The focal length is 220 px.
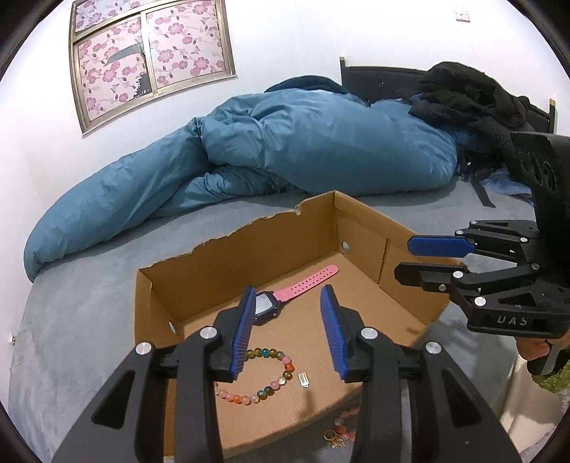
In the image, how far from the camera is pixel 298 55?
1518 mm

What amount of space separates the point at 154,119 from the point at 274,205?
155.1cm

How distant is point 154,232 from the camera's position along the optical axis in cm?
53.1

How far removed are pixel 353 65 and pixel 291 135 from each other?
1.355 m

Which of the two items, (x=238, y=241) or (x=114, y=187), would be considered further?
(x=114, y=187)

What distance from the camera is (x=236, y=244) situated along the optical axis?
11.01 inches

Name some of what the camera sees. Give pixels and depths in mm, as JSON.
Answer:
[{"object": "blue duvet", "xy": [302, 142], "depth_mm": 419}]

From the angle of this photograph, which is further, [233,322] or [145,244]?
[145,244]

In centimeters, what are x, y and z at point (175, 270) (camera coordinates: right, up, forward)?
(-13.8, -3.9, 25.1)

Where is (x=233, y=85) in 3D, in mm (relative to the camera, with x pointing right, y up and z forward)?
(-434, 1306, 1488)

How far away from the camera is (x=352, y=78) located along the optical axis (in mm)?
1192

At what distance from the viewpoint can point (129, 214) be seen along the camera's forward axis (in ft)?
1.617

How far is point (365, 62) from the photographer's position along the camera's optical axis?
3.458 feet

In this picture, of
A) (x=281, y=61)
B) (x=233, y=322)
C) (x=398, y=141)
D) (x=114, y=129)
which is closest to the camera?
(x=233, y=322)

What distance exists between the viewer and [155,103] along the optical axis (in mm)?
1264

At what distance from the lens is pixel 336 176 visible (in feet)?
1.505

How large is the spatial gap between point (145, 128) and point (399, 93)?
1776 millimetres

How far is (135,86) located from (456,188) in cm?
219.0
